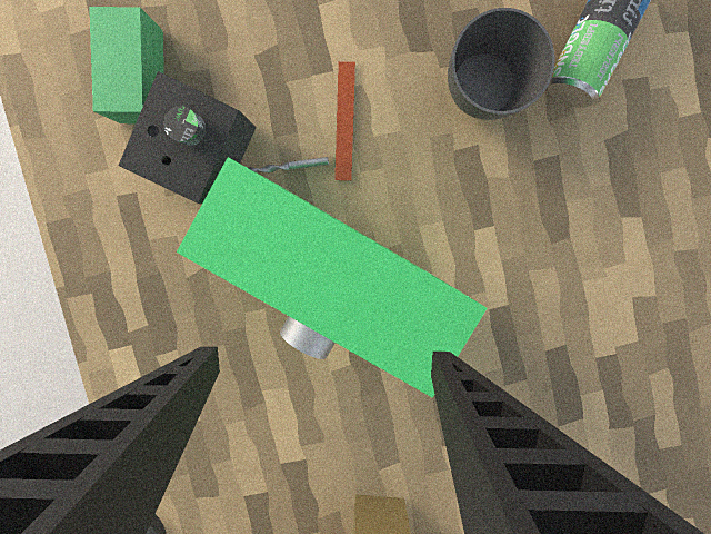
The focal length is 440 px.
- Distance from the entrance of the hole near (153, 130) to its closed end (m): 0.004
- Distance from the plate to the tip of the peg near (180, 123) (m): 0.021
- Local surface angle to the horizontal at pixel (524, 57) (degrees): 76
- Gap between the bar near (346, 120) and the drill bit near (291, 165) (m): 0.007
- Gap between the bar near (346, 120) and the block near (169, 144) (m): 0.086
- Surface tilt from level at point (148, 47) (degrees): 90
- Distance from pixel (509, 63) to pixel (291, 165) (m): 0.248
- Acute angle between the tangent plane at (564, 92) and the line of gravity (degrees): 0
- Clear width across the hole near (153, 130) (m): 0.011
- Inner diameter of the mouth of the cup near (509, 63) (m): 0.087
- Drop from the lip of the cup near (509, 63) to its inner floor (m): 0.065
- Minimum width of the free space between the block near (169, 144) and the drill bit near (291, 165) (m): 0.004
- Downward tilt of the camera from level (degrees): 85
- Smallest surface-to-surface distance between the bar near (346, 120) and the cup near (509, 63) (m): 0.096
